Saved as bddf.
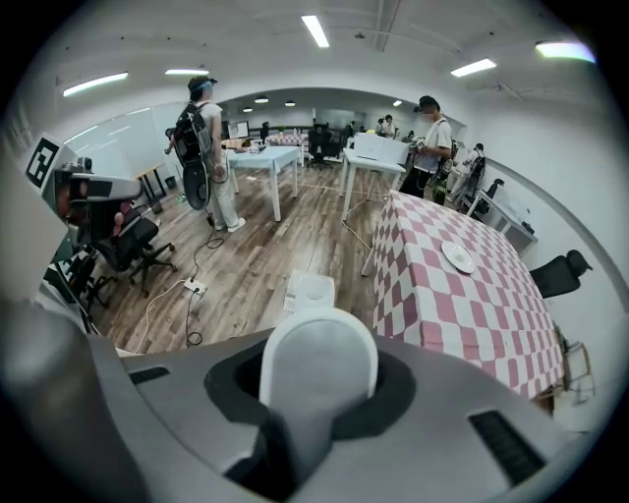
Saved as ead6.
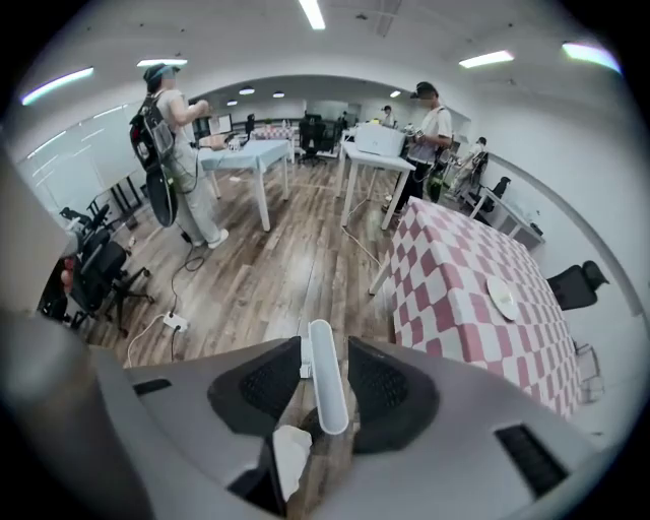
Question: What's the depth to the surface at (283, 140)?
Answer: ~1415mm

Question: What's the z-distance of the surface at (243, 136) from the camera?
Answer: ~2847mm

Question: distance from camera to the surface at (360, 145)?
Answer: ~1175mm

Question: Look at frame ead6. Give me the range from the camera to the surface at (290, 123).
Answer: ~2644mm

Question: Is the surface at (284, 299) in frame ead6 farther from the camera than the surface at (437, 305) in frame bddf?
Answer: yes

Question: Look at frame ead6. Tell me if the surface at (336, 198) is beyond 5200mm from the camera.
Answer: no

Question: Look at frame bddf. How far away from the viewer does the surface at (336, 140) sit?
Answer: ~3617mm

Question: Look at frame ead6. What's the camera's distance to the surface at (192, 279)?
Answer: ~1062mm

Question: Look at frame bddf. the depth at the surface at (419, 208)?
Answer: ~640mm

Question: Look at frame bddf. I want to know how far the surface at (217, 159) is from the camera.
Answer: ~1048mm

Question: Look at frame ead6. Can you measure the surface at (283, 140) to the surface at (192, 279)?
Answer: ~1691mm

